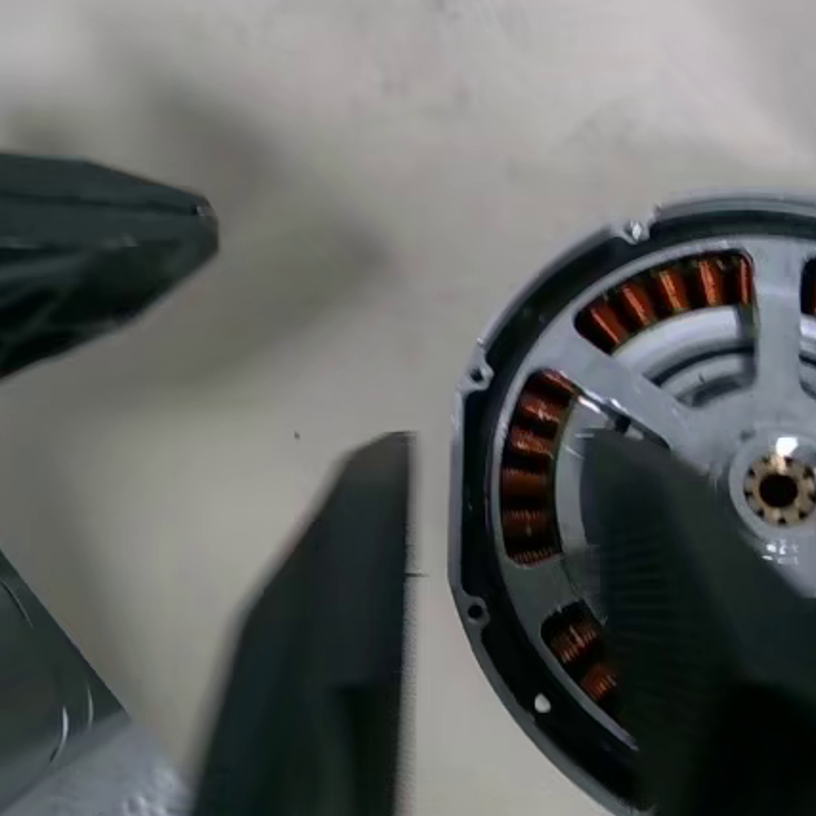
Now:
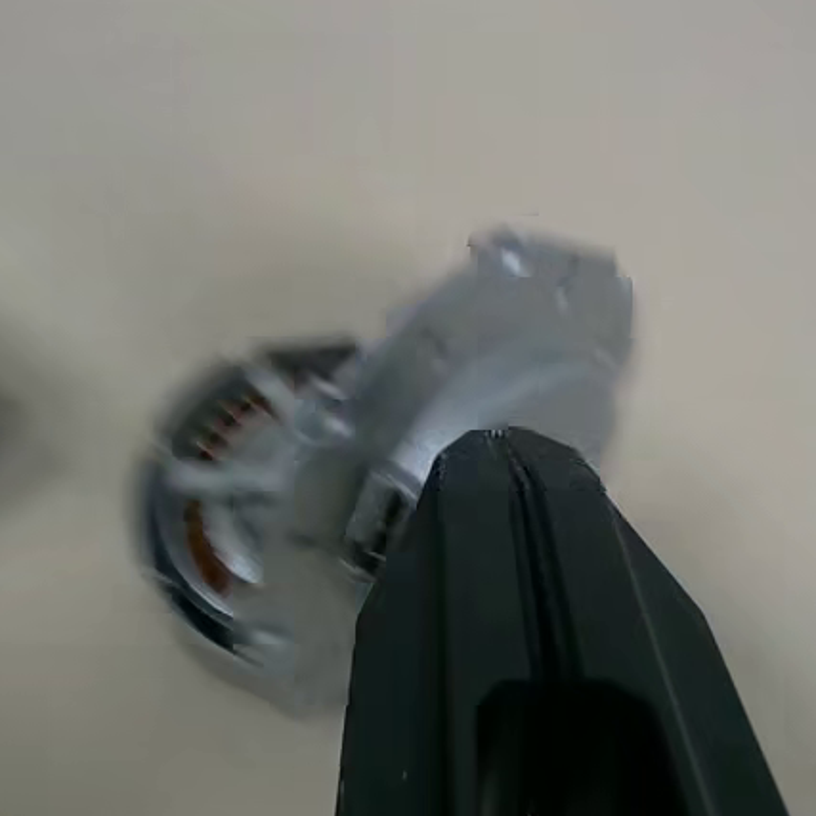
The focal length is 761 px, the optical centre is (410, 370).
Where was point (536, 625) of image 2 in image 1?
on the gripper
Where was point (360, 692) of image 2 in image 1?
on the gripper
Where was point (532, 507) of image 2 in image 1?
on the gripper
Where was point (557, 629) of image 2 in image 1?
on the gripper
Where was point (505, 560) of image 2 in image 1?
on the gripper
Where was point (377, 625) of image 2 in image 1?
on the gripper
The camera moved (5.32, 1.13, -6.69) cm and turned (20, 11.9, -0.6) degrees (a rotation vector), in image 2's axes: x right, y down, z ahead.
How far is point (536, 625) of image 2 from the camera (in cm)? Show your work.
In image 1: it moves with the camera, so can't triangulate
Depth by eye ≈ 6.3 cm
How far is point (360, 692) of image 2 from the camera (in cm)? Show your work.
In image 1: it moves with the camera, so can't triangulate
Depth by eye ≈ 6.3 cm
